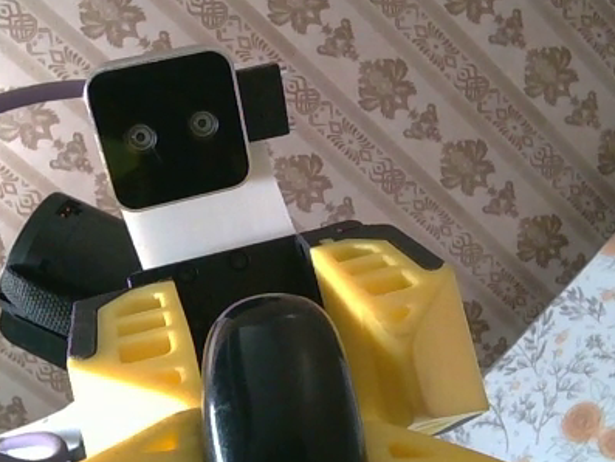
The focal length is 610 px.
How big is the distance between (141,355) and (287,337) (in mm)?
60

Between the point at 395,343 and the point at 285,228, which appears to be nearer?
the point at 395,343

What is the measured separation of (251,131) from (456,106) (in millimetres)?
553

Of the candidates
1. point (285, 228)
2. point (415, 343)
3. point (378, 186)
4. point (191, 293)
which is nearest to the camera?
point (415, 343)

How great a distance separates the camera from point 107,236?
0.27 m

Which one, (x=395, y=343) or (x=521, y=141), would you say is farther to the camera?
(x=521, y=141)

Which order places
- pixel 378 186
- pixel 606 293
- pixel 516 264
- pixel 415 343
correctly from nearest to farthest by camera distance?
1. pixel 415 343
2. pixel 606 293
3. pixel 378 186
4. pixel 516 264

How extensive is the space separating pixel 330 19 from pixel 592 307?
408 millimetres

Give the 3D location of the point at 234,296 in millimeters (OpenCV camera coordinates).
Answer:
(-22, 19, 178)

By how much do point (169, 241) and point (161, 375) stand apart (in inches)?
3.10

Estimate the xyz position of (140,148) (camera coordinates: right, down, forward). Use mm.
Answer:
(-48, -24, 170)

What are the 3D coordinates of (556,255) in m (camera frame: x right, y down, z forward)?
(0.306, 0.029, 0.757)

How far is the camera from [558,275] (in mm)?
763

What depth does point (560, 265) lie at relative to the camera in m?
0.76

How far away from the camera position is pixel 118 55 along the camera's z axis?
24.58 inches

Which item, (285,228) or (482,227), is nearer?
(285,228)

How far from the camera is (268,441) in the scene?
0.07 metres

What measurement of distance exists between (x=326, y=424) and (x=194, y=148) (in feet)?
0.39

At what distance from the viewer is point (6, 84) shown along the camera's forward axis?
0.61 metres

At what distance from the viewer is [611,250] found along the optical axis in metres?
0.67

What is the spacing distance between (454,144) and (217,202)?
566mm

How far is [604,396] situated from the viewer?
548mm

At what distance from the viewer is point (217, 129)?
0.572ft
